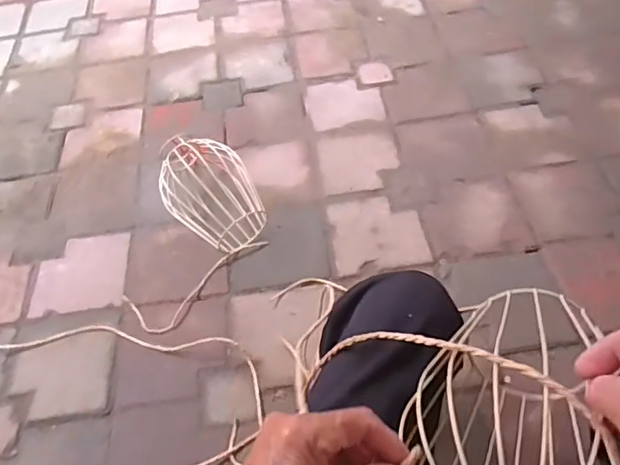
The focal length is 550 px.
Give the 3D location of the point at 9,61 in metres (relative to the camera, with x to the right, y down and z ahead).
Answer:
(-0.906, -0.517, 1.658)

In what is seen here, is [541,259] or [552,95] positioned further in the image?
[552,95]

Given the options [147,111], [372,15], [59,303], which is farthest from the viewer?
[372,15]

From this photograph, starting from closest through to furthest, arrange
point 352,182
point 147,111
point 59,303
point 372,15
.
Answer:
point 59,303, point 352,182, point 147,111, point 372,15

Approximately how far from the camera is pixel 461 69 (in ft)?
4.69

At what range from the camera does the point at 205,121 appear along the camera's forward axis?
1.39 m

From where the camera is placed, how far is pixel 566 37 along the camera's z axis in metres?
1.45

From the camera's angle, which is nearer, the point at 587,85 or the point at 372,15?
the point at 587,85

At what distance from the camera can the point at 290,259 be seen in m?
1.10

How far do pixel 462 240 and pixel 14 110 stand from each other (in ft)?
4.06

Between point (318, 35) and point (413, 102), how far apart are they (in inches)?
15.59

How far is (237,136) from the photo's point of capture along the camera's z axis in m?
1.35

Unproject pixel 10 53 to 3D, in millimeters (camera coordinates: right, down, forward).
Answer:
(-916, -548, 1682)

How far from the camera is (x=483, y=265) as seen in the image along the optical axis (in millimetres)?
1101

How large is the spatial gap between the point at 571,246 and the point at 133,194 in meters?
0.96

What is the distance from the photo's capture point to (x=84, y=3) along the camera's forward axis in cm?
181.6

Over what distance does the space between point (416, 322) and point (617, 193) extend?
928 millimetres

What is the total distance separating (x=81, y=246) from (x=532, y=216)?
3.142 ft

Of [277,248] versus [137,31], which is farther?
[137,31]

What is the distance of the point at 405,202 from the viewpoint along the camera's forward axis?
1184mm

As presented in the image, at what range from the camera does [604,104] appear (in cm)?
132.9

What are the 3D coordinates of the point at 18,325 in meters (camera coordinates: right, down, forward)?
(-0.566, 0.181, 1.066)

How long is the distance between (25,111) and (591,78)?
1.46 metres
